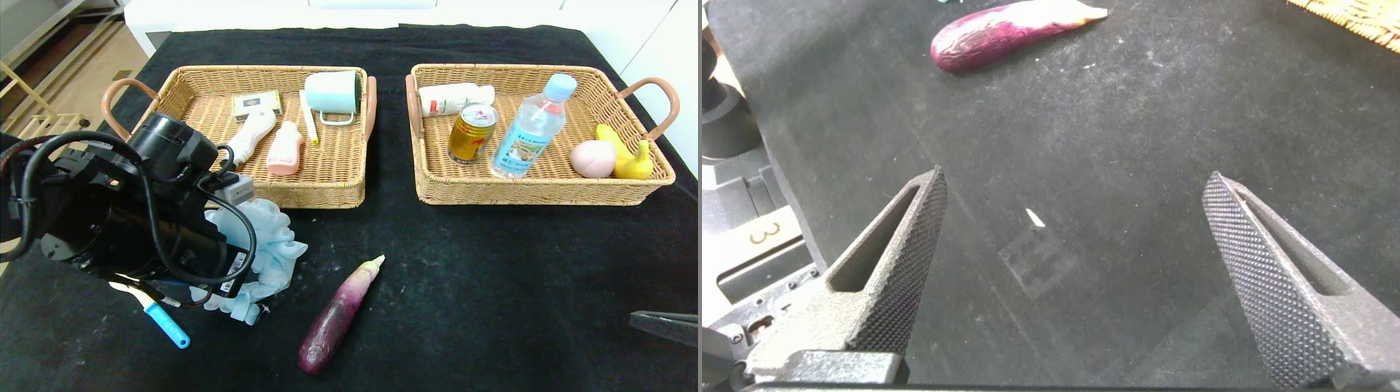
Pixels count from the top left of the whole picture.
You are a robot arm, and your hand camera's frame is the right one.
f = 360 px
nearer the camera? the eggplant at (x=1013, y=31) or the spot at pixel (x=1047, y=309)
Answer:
The spot at pixel (x=1047, y=309).
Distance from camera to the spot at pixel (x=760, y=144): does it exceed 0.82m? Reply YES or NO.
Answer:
NO.
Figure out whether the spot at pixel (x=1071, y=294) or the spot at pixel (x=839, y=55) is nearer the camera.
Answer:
The spot at pixel (x=1071, y=294).
